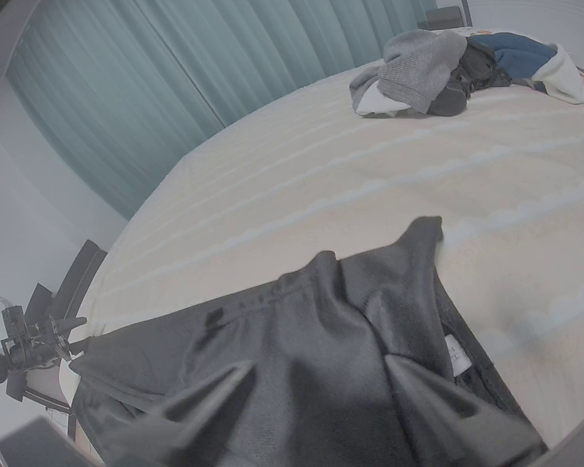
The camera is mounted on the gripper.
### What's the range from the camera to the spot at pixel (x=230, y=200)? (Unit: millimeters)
321 mm

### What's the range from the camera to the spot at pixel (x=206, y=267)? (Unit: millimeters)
232 mm

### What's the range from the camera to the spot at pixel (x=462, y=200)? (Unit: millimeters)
127 mm

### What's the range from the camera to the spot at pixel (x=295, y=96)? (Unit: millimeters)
813 mm

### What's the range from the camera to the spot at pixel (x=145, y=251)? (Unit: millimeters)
406 mm

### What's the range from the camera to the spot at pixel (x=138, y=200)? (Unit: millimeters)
2058 mm

